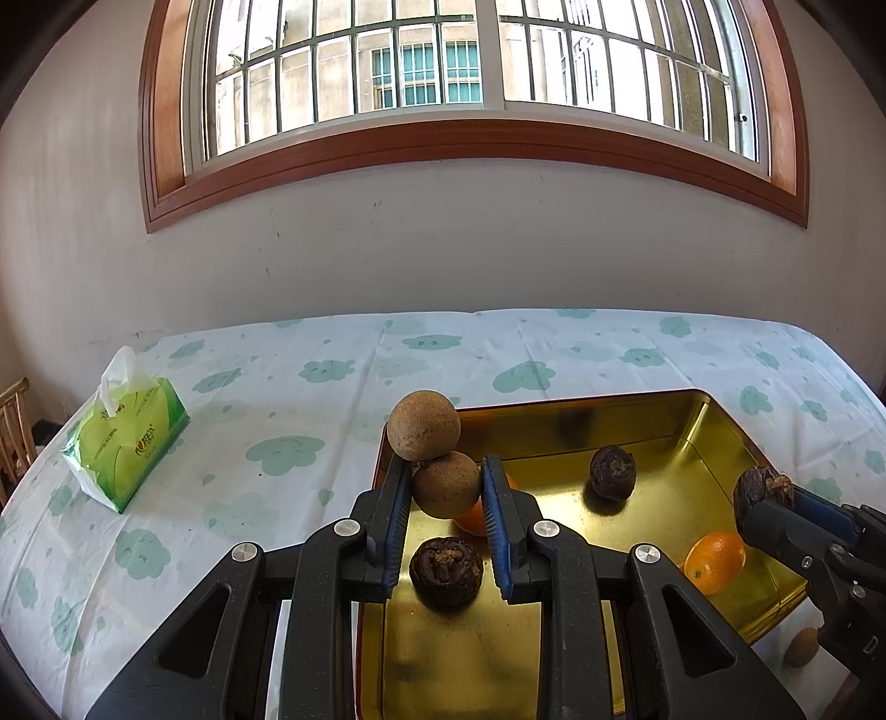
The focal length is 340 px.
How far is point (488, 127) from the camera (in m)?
0.43
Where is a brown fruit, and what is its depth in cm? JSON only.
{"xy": [422, 423], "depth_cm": 10.9}
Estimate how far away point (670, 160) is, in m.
0.41
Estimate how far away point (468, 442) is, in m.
0.22
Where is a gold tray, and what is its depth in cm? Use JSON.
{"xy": [426, 663], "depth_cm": 12.0}
